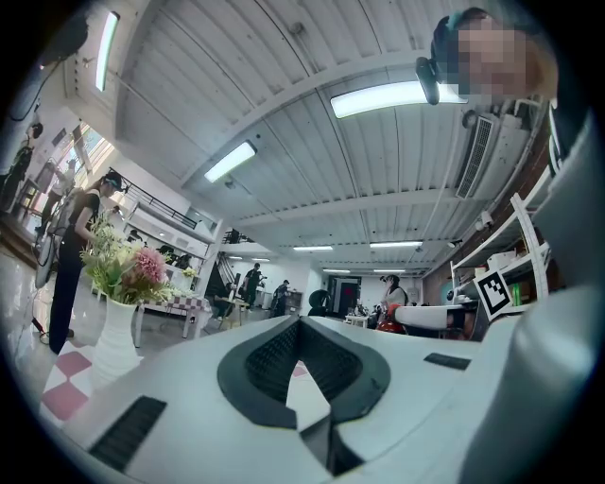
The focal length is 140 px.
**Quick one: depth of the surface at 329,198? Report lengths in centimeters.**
267.8 centimeters

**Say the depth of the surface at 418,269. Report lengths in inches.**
179.8 inches

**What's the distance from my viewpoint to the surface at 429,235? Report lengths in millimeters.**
3014 millimeters

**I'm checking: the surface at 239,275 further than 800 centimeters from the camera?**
no

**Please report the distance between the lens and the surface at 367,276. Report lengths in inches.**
209.5 inches

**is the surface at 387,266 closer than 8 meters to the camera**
yes

